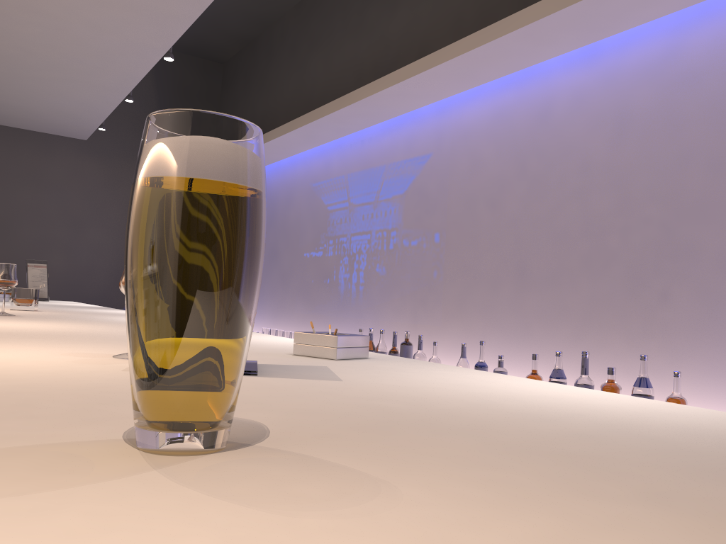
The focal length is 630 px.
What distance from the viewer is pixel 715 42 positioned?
249 cm

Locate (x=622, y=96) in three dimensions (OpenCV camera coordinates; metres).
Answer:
(1.17, -0.79, 2.83)

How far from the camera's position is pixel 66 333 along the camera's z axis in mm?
1602

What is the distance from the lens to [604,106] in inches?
115

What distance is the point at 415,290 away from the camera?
13.1 feet

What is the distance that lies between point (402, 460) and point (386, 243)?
3.85 metres

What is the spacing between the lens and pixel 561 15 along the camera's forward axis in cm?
258

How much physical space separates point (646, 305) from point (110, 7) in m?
2.86

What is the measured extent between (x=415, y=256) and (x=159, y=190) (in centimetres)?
361

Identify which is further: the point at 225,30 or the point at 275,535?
the point at 225,30

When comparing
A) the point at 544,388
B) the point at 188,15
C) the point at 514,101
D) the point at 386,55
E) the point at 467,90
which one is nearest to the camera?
the point at 544,388

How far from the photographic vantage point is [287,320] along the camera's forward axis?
5495 millimetres

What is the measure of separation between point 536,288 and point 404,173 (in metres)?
1.40

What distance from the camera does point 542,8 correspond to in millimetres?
2612

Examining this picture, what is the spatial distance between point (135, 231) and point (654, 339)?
2579 mm

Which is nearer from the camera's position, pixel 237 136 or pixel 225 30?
pixel 237 136

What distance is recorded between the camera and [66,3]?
10.1 ft

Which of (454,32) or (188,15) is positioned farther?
(454,32)

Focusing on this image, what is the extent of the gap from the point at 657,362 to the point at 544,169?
111cm

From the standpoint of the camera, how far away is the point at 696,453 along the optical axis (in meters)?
0.57

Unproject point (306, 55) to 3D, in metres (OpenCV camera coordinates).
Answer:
(-0.50, -1.94, 5.62)

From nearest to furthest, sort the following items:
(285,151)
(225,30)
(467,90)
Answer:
(467,90)
(285,151)
(225,30)

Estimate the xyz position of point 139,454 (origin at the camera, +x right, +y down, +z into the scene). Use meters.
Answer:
(-0.16, 0.13, 0.45)
